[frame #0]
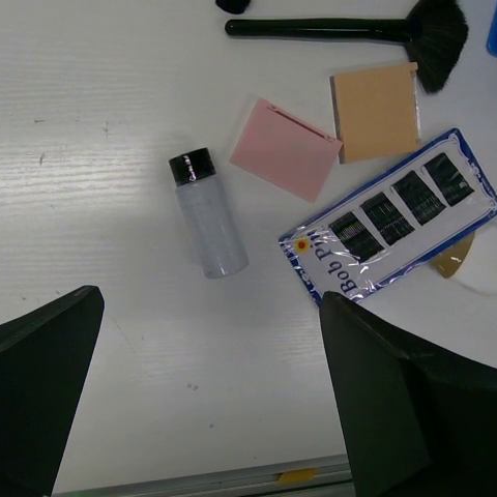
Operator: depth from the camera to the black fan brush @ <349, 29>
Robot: 297 millimetres.
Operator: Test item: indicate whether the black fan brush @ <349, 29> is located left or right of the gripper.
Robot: Right.
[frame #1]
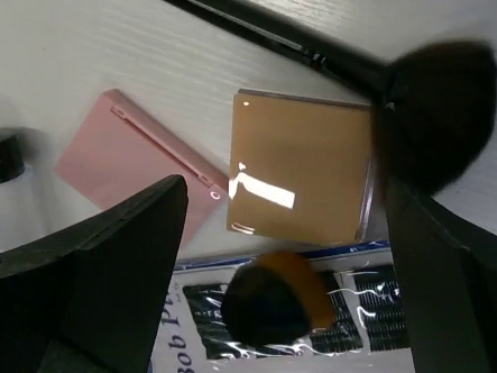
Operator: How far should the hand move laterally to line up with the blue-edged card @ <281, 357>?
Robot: 4 millimetres to the left.
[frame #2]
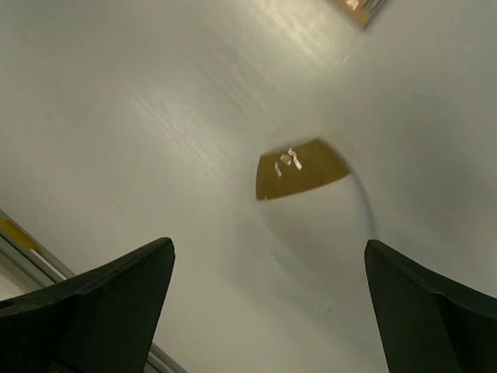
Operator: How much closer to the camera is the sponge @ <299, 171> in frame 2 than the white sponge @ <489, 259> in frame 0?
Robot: 139 millimetres.
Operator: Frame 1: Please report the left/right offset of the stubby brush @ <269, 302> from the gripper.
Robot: 8 millimetres to the left.
